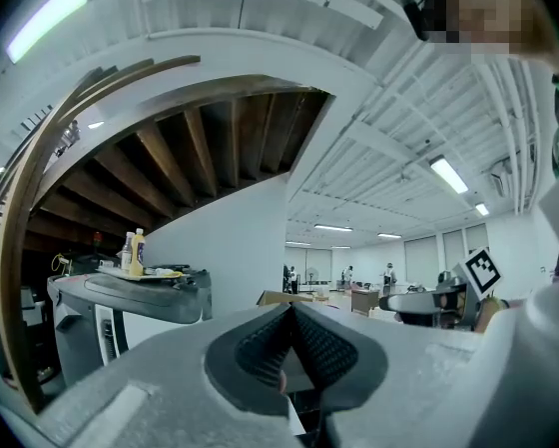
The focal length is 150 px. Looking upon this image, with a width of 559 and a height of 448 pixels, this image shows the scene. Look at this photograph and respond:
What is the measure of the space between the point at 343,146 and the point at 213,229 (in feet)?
6.18

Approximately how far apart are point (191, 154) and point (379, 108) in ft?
5.65

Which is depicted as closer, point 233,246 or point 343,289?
point 233,246

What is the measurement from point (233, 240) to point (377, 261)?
527.2 cm

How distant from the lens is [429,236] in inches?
151.42

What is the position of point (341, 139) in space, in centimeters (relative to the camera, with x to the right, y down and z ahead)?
(58.7, -82.0, 127.3)

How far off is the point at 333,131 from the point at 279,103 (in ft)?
1.77

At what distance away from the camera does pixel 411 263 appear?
4.17 m

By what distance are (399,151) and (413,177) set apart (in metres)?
0.98

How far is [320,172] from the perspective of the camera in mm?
2250

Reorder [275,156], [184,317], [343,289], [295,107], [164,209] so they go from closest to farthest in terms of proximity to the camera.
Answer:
[184,317]
[295,107]
[164,209]
[275,156]
[343,289]

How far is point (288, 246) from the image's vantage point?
5276mm

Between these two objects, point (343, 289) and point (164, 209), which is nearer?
point (164, 209)

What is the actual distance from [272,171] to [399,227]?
4658 mm

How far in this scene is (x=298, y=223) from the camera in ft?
14.77

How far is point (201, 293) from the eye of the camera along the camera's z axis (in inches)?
43.40

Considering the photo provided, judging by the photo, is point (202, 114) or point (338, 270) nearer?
point (202, 114)

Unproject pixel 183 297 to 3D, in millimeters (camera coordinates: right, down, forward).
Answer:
(-409, 304, 544)

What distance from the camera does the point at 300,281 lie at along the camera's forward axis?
5.16 m

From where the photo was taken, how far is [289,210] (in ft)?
12.36

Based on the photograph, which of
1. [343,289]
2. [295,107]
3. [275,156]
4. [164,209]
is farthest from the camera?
[343,289]

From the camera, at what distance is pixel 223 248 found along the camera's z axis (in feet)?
5.63

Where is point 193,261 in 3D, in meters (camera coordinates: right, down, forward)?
(-0.990, 0.421, 1.589)
